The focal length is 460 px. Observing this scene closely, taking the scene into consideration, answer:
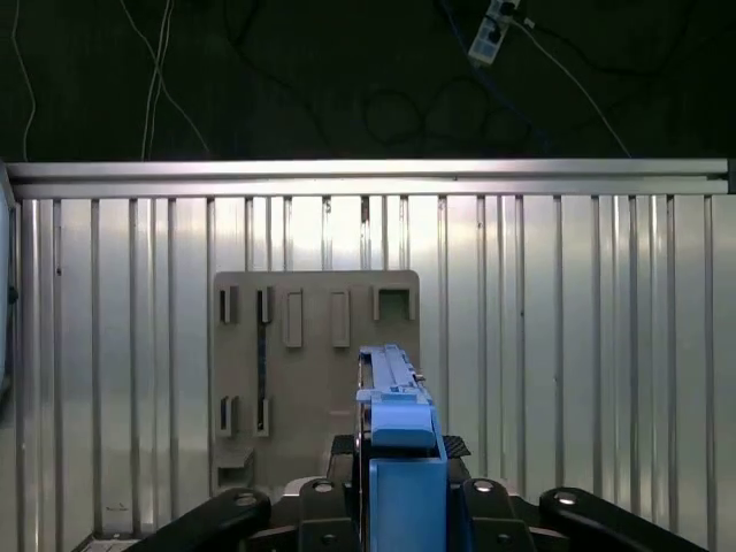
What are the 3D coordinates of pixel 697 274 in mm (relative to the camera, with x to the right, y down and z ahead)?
(351, -7, 477)

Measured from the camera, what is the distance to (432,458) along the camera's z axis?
128 mm

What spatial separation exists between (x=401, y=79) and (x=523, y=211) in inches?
37.71

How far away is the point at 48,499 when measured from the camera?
468 mm

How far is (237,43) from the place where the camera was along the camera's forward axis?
1.302 m

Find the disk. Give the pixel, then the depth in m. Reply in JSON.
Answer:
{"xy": [395, 403], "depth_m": 0.142}

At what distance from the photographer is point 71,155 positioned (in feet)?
4.283

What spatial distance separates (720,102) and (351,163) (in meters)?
1.380

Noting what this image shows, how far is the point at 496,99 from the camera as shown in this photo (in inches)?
51.10

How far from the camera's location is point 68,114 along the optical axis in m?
1.308

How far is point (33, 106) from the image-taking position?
1.307 meters

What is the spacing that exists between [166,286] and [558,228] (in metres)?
0.415

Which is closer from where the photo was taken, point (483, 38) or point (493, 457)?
point (493, 457)

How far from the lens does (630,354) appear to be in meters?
0.472

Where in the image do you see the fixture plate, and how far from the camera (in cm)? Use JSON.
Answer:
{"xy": [316, 369], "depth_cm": 46.0}

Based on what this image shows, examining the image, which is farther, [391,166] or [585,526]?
[391,166]

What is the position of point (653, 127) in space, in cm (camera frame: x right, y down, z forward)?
(83.1, -44.4, 130.0)

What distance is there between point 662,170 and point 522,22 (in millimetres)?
1040

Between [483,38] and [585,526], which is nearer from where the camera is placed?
[585,526]
